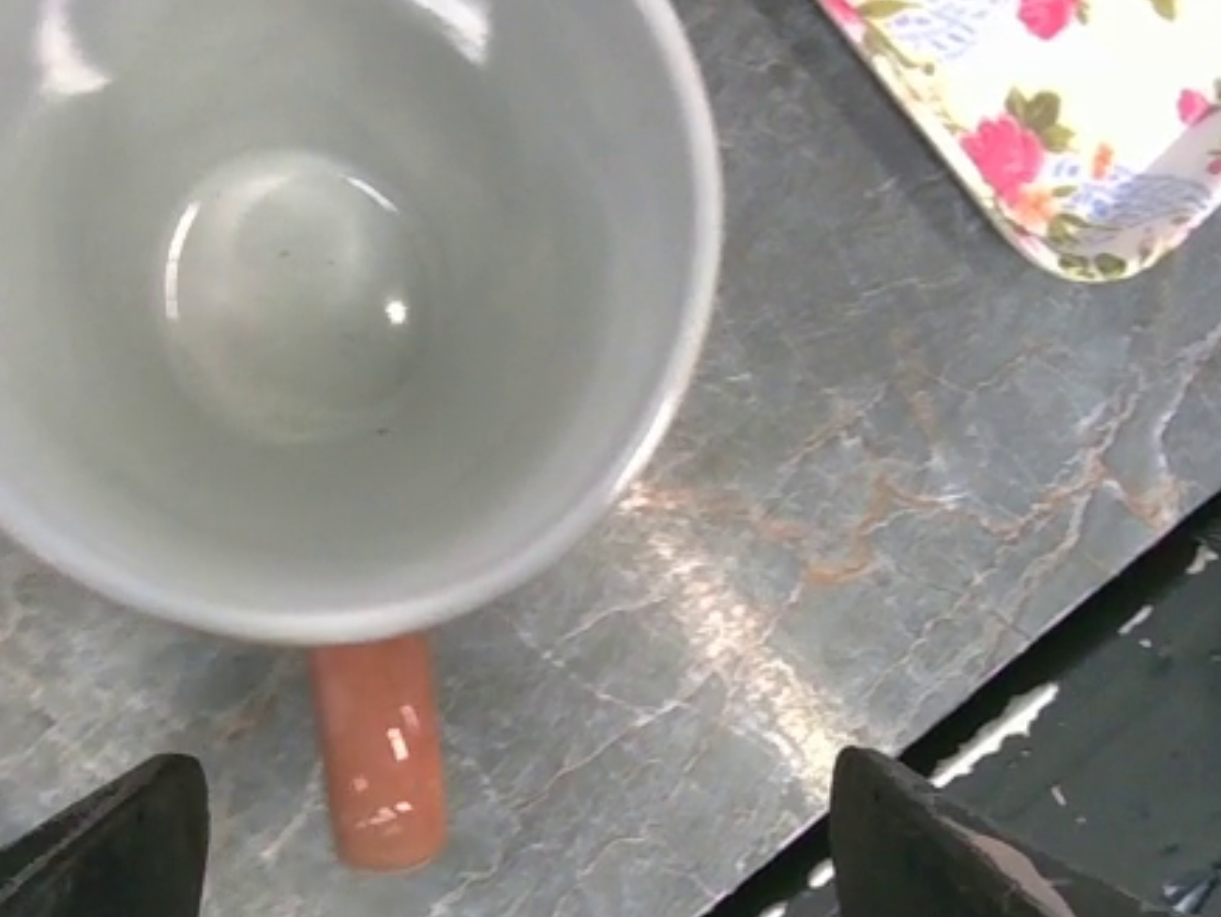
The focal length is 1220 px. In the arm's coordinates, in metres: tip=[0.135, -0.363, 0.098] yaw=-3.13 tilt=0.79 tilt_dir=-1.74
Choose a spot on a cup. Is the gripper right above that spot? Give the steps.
Cup: pixel (282, 206)
Going straight down, the gripper lands at: (436, 678)
Offset right in the picture: about -0.026 m
Offset up in the picture: about 0.084 m
Picture right, in the arm's axes = (cos(yaw), sin(yaw)) = (cos(-3.13), sin(-3.13)) = (-1.000, -0.012)
Picture up, in the arm's axes = (-sin(yaw), cos(yaw)) = (0.012, -1.000)
Move = offset right * picture right + offset up * picture up = -0.026 * (-1.000, -0.012) + 0.084 * (0.012, -1.000) = (0.027, -0.084) m
Goal = tip + move = (0.135, -0.363) + (0.027, -0.084) = (0.162, -0.447) m
Distance to move = sqrt(0.027^2 + (-0.084)^2) = 0.088 m
Lined up (within 0.02 m)? 0.088 >= 0.02, so no
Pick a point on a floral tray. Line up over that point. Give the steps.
Floral tray: pixel (1101, 77)
Going straight down, the gripper lands at: (436, 678)
Offset right in the picture: about 0.132 m
Offset up in the picture: about 0.115 m
Picture right, in the arm's axes = (cos(yaw), sin(yaw)) = (cos(-3.13), sin(-3.13)) = (-1.000, -0.012)
Picture up, in the arm's axes = (-sin(yaw), cos(yaw)) = (0.012, -1.000)
Move = offset right * picture right + offset up * picture up = 0.132 * (-1.000, -0.012) + 0.115 * (0.012, -1.000) = (-0.131, -0.117) m
Goal = tip + move = (0.135, -0.363) + (-0.131, -0.117) = (0.004, -0.480) m
Distance to move = sqrt((-0.131)^2 + (-0.117)^2) = 0.176 m
Lined up before the move (within 0.02 m)? 0.176 >= 0.02, so no
